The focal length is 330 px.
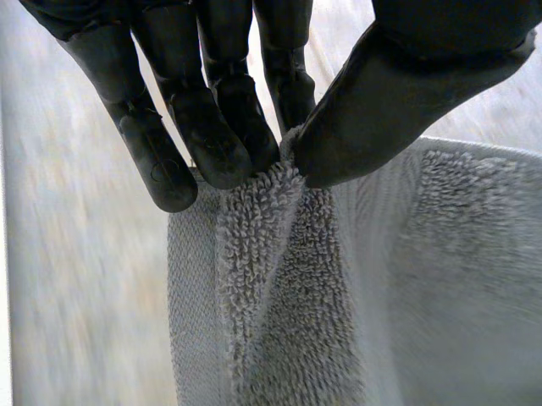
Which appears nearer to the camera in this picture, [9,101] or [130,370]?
[130,370]

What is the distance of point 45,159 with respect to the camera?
52.7cm

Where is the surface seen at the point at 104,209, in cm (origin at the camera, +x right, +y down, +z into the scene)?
(-25.7, 0.5, 50.9)

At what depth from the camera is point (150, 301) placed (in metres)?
0.47

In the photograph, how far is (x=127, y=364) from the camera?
444mm

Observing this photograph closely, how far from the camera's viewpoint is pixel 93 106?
562mm

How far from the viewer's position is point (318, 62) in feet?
2.12

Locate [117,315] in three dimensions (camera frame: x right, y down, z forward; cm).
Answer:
(-21.6, 15.3, 46.2)

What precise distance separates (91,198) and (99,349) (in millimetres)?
223

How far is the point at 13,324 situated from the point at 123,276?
15.3 centimetres

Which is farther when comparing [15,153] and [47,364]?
[15,153]

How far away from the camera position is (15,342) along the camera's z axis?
0.44 metres

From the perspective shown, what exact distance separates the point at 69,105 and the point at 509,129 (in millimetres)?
789

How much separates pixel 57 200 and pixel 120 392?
0.969 ft

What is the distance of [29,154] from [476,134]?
76.8 centimetres

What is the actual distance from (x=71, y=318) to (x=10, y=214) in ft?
0.62

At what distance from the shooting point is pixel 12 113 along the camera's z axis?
0.55m

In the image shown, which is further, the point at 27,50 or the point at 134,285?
the point at 27,50

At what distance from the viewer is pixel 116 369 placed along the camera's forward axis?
0.44 metres

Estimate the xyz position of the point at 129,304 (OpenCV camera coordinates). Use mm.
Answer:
(-200, 140, 467)

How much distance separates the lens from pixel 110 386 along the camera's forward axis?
43.4 centimetres
